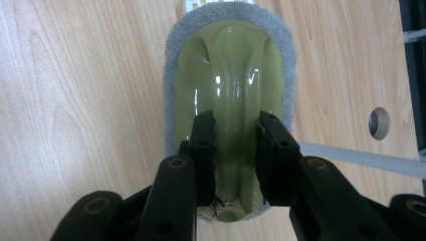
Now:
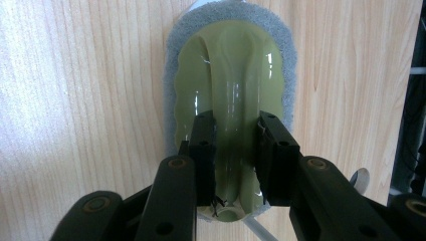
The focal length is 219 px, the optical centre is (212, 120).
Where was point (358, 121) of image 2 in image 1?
[360, 63]
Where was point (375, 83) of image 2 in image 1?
[367, 27]
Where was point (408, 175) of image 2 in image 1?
out of view
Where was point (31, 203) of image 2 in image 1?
[104, 151]
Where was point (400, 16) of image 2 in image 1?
out of view
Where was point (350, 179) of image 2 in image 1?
[369, 119]
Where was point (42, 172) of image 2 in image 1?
[108, 125]
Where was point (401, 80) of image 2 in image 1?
[394, 21]
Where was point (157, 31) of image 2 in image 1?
[172, 9]
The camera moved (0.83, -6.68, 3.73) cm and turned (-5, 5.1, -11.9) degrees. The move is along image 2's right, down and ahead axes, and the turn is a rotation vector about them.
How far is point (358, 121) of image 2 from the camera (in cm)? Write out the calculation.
In image 1: (360, 63)
Lens distortion: small
Without the rotation = (360, 63) rotated by (5, -5.1, 11.9) degrees = (346, 75)
Shift in y = 75 − 121 = -46 px
Pixels from centre = 75 − 120 = -45 px
Depth = (focal length × move down − pixels from centre × move ahead) ÷ shift = (219 × (-6.68) − (-45) × 3.73) ÷ (-46) = (-1462.92 − (-167.85)) ÷ (-46) = -1295.07 ÷ (-46) = 28.2 cm
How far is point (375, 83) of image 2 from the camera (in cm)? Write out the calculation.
In image 1: (367, 27)
Lens distortion: small
Without the rotation = (367, 27) rotated by (5, -5.1, 11.9) degrees = (361, 42)
Shift in y = 42 − 83 = -41 px
Pixels from centre = 42 − 120 = -78 px
Depth = (focal length × move down − pixels from centre × move ahead) ÷ shift = (219 × (-6.68) − (-78) × 3.73) ÷ (-41) = (-1462.92 − (-290.94)) ÷ (-41) = -1171.98 ÷ (-41) = 28.6 cm
